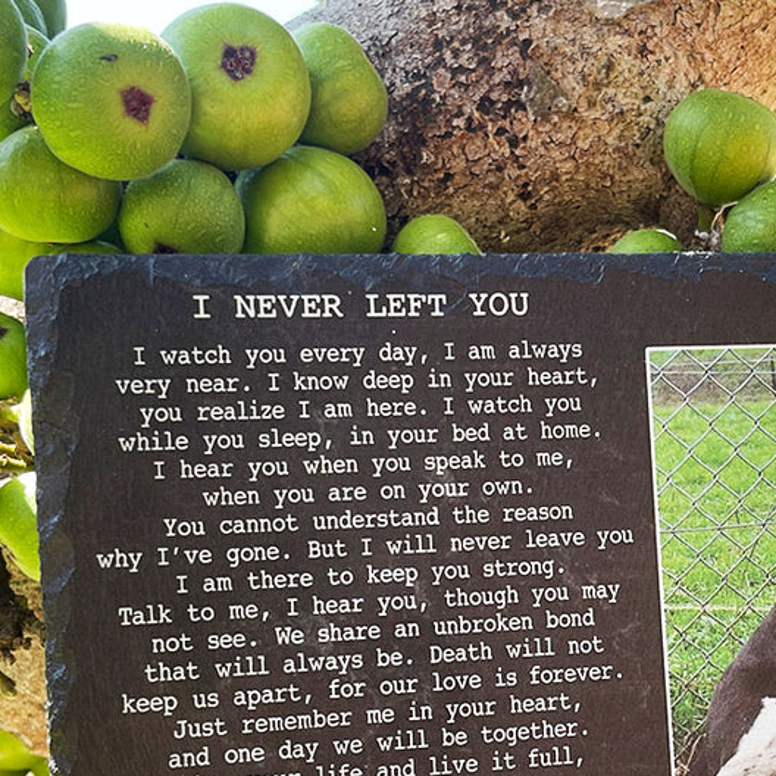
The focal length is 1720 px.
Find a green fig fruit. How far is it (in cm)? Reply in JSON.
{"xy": [240, 84], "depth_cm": 43.8}
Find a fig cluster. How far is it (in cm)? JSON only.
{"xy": [134, 125], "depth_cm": 42.3}
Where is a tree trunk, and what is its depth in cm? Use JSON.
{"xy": [573, 62], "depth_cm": 50.3}
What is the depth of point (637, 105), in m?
0.506
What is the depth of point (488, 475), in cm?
43.9
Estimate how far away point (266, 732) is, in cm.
42.4
